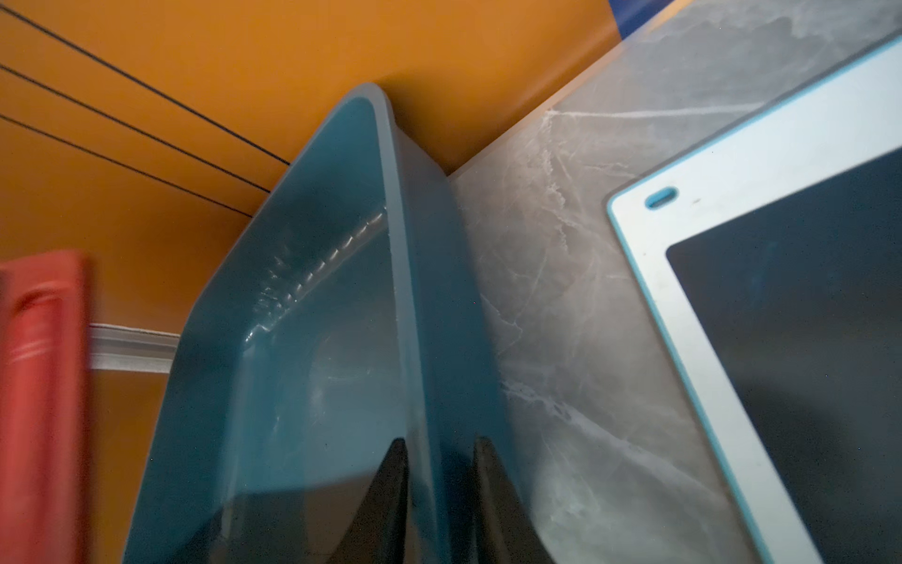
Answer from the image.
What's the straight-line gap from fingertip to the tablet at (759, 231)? Close to 12.0 cm.
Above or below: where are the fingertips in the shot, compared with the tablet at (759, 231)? In the shot, the fingertips are below the tablet at (759, 231).
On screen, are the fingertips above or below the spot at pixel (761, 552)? In the picture, the fingertips are above the spot at pixel (761, 552).
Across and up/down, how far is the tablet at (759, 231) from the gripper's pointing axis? Shift 10.1 cm right and 5.4 cm up.
